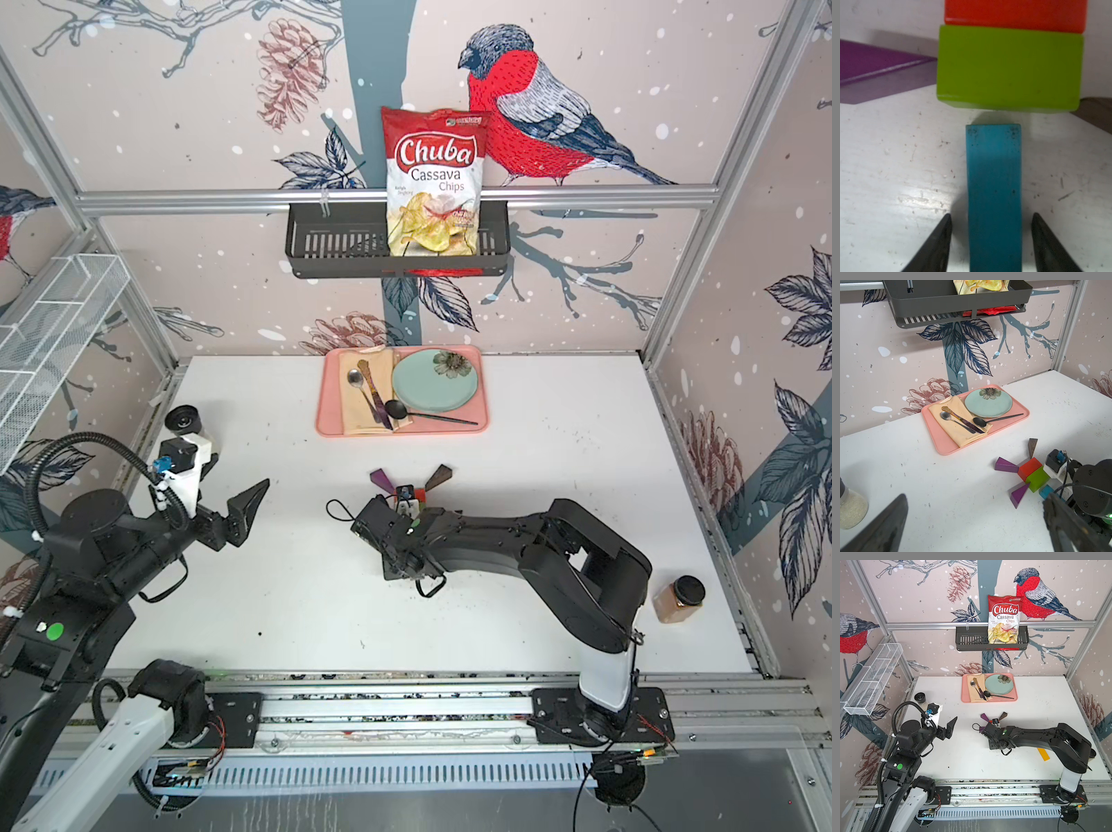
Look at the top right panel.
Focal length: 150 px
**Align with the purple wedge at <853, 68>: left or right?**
left

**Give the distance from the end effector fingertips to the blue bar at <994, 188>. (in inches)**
1.1 inches

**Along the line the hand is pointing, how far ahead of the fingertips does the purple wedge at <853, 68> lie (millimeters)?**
6 millimeters

